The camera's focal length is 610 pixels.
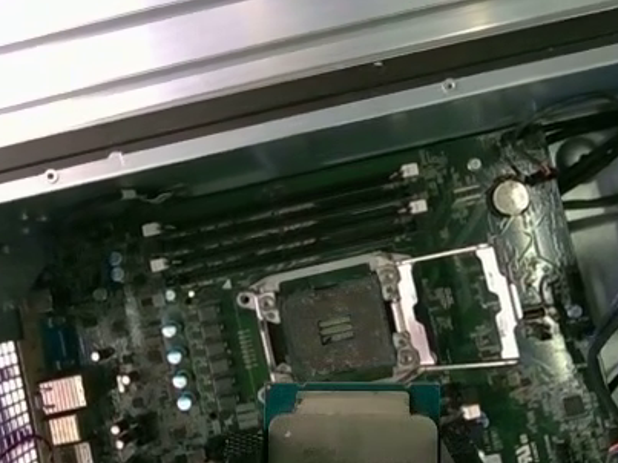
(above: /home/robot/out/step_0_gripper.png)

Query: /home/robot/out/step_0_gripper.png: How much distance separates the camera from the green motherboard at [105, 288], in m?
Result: The depth is 0.352 m.
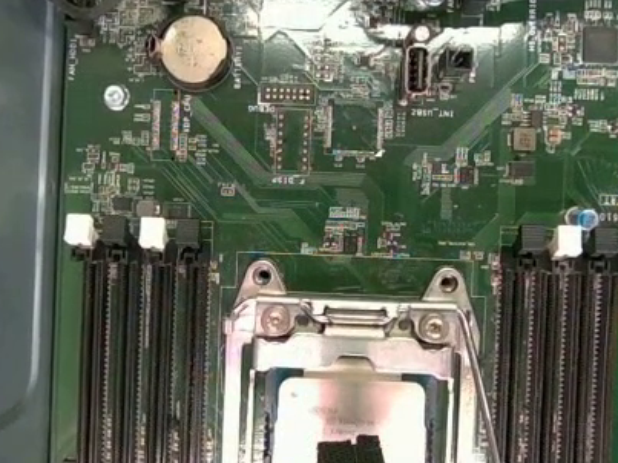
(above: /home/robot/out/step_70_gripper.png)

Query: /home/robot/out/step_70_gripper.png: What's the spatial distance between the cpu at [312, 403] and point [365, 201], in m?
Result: It's about 0.061 m.
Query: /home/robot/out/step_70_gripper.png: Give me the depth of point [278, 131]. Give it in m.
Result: Estimated at 0.183 m.
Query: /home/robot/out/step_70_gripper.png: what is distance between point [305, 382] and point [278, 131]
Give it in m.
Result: They're about 0.074 m apart.
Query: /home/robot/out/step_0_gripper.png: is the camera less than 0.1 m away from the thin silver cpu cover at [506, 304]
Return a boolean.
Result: false
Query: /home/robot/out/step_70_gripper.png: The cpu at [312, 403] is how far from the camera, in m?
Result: I'd estimate 0.176 m.
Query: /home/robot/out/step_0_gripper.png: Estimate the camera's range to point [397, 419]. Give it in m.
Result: Maybe 0.152 m.
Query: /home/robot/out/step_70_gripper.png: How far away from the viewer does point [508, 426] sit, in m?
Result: Around 0.182 m.
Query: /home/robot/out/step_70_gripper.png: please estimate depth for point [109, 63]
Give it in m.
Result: Looks like 0.183 m.
